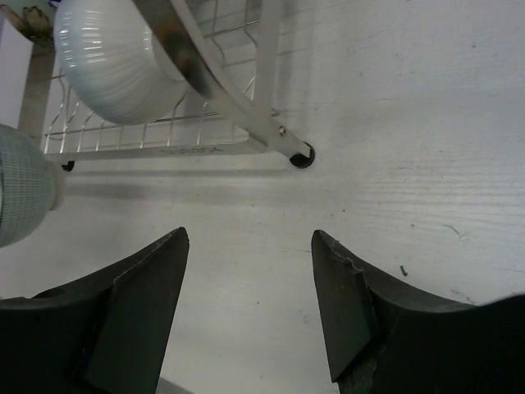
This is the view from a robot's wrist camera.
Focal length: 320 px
Question: Lateral offset, tool tip to the dish rack at (238, 98), in centimetres? Positive means right.
Answer: -0.8

Question: How far do I shift left or right to line up with the white bowl at (119, 70), in centimetres? Count right as positive.
Answer: -10.4

Question: What's the distance to the dish rack at (238, 98) from the camera position, in centimetres?
Answer: 18.4

Question: Robot, how far forward along the tool axis is the white bowl at (119, 70) from your fingertips, in centimetres?
Answer: 14.9

